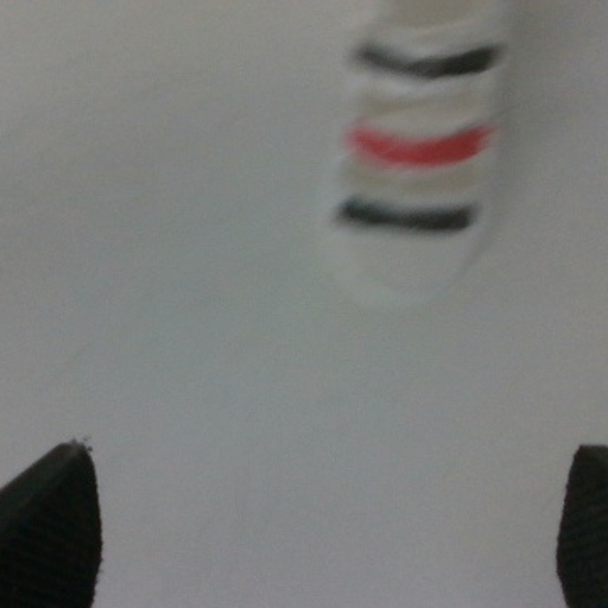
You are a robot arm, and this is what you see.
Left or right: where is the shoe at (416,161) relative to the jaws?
right
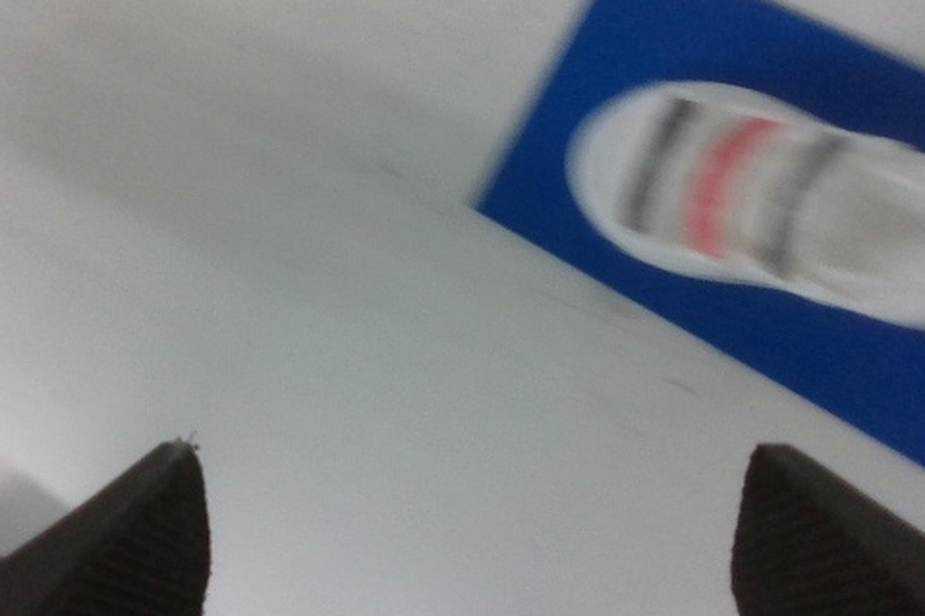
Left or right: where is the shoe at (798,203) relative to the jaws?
right
